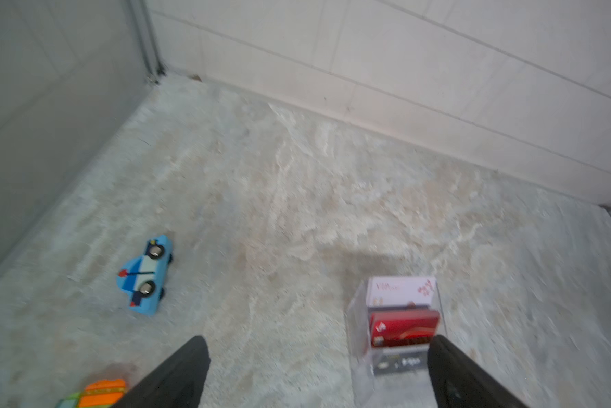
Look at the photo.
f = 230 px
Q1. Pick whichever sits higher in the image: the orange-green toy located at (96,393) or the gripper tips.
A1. the gripper tips

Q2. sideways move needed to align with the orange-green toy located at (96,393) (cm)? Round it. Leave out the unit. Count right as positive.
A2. -18

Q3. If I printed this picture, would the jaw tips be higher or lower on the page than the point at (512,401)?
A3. higher

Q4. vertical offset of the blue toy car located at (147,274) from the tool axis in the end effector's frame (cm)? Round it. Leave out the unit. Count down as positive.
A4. +8

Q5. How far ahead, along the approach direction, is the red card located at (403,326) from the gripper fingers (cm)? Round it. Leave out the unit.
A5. 12

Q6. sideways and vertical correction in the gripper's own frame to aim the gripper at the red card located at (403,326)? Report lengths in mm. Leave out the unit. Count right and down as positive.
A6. (+100, +131)

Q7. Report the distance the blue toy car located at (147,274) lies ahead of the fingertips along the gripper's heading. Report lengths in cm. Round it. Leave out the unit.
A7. 14

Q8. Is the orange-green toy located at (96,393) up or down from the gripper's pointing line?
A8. down

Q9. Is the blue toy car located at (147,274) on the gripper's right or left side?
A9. left

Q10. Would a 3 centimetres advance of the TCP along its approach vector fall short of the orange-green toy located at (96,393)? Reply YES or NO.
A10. YES

